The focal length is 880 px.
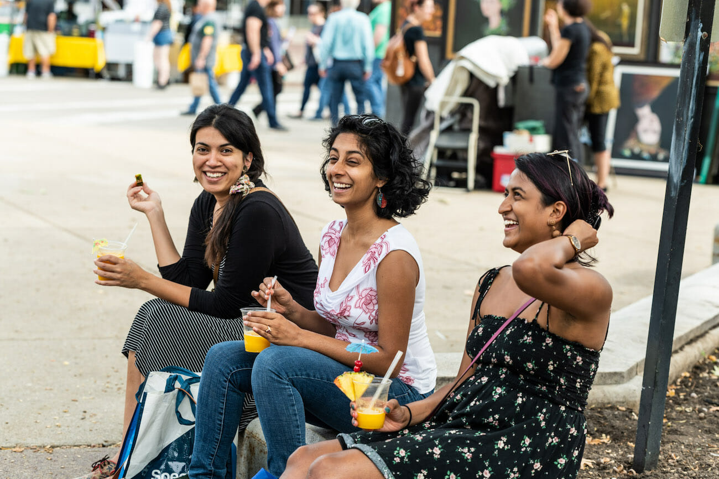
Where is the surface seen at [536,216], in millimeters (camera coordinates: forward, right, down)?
(2443, 492, -64)

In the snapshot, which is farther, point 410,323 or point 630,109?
point 630,109

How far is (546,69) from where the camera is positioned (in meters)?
9.73

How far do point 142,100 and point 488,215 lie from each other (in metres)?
10.5

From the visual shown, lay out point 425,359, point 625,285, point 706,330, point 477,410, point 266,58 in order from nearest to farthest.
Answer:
point 477,410
point 425,359
point 706,330
point 625,285
point 266,58

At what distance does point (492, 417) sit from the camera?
7.64 feet

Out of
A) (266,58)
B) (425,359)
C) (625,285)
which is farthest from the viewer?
(266,58)

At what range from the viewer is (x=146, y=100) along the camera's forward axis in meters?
16.8

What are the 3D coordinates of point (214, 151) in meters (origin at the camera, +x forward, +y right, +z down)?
(3.36, -0.55, -0.34)

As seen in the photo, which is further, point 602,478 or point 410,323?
point 602,478

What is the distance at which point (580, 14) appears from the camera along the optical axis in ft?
28.6

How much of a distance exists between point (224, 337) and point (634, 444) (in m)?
1.70

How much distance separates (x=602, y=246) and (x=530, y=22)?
13.2ft

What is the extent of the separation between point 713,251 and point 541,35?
569 cm

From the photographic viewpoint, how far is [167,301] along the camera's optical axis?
10.4ft

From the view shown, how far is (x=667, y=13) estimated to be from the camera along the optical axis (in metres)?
3.11

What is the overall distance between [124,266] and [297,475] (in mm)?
1083

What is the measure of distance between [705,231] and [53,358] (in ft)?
19.0

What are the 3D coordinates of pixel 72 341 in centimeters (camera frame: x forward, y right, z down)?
(457, -149, 53)

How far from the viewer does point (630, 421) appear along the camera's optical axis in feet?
12.4

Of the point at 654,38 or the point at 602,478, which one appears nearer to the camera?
the point at 602,478

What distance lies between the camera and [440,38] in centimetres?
1073

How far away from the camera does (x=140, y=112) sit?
14.7m
